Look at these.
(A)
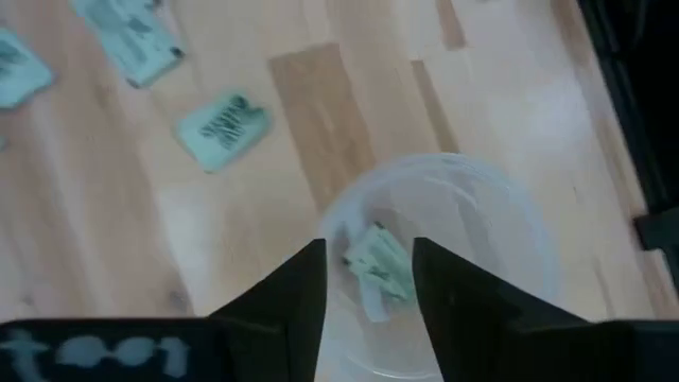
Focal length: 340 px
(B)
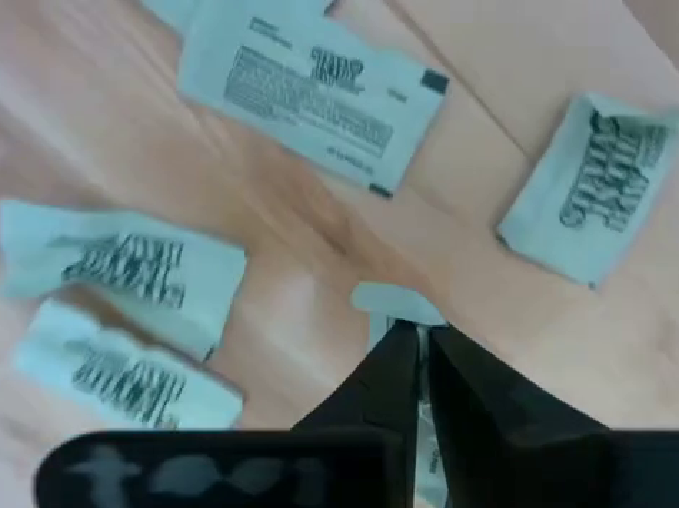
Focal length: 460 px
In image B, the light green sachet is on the right.
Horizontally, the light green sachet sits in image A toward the left.
